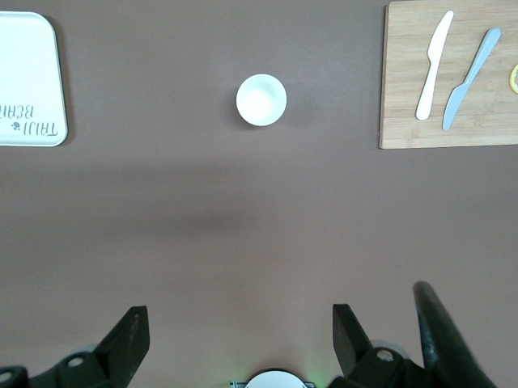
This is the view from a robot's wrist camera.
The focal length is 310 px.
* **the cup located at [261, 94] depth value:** 51.1 cm.
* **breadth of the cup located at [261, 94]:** 7.7 cm.
